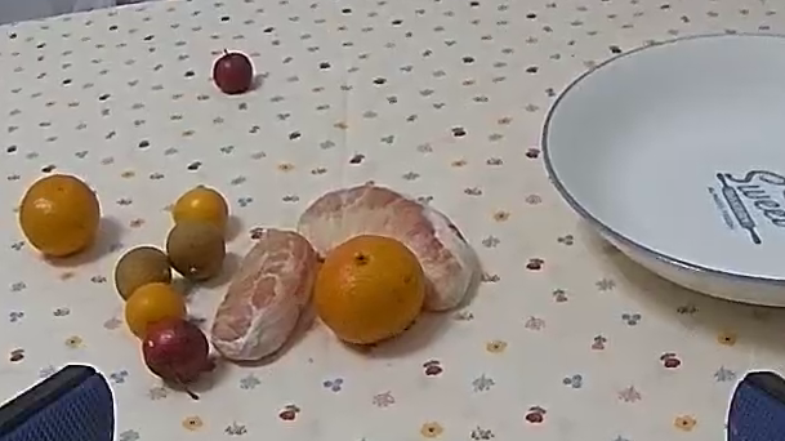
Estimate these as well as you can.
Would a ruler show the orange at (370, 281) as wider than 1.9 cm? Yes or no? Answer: Yes
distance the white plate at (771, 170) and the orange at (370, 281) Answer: Approx. 20.3 cm
